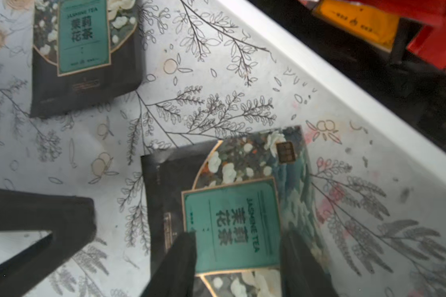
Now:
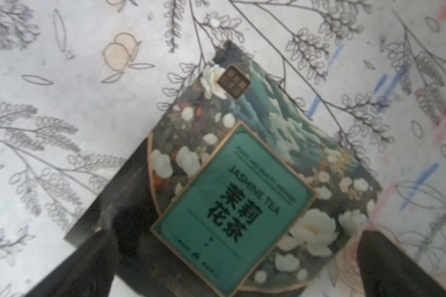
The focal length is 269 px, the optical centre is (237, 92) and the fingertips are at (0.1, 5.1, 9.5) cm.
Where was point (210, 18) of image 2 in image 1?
[152, 143]
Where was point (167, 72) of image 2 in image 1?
[125, 177]
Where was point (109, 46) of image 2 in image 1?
[95, 160]
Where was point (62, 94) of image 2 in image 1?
[67, 189]
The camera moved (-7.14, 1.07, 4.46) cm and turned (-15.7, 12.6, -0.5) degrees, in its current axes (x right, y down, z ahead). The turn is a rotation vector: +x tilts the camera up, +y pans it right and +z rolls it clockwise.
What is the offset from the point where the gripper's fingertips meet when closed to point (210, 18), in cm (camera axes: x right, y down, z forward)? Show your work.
Same point in image 1: (152, 143)
Lens distortion: small
Without the rotation = (152, 143) rotated by (15.7, -12.6, 0.5) degrees = (82, 69)
Parallax in x = 82 - 210 = -128 px
Pixels from centre = 82 - 237 = -155 px
Depth = (focal length * move right - pixels from centre * move ahead) / parallax = (269 * (-7.14) - (-155) * 4.46) / (-128) = (-1920.66 - (-691.3)) / (-128) = -1229.36 / (-128) = 9.6 cm
Right of the camera = (x - centre x) * depth / focal length = (210 - 237) * 9.6 / 269 = -1.0 cm
Down from the camera = (y - centre y) * depth / focal length = (18 - 92) * 9.6 / 269 = -2.6 cm
From the fingertips = (right, down, depth) - fingertips = (-1.0, -2.6, 9.6) - (0.1, 5.1, 9.5) = (-1.1, -7.7, 0.1) cm
Would closing now pinch that exact spot? no
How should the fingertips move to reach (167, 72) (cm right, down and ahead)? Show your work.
Same point in image 1: (125, 177)
Lens distortion: small
Without the rotation = (125, 177) rotated by (15.7, -12.6, 0.5) degrees = (55, 105)
Parallax in x = 55 - 167 = -112 px
Pixels from centre = 55 - 237 = -182 px
Depth = (focal length * move right - pixels from centre * move ahead) / parallax = (269 * (-7.14) - (-182) * 4.46) / (-112) = (-1920.66 - (-811.72)) / (-112) = -1108.94 / (-112) = 9.9 cm
Right of the camera = (x - centre x) * depth / focal length = (167 - 237) * 9.9 / 269 = -2.6 cm
Down from the camera = (y - centre y) * depth / focal length = (72 - 92) * 9.9 / 269 = -0.7 cm
From the fingertips = (right, down, depth) - fingertips = (-2.6, -0.7, 9.9) - (0.1, 5.1, 9.5) = (-2.7, -5.8, 0.4) cm
Would closing now pinch that exact spot? no
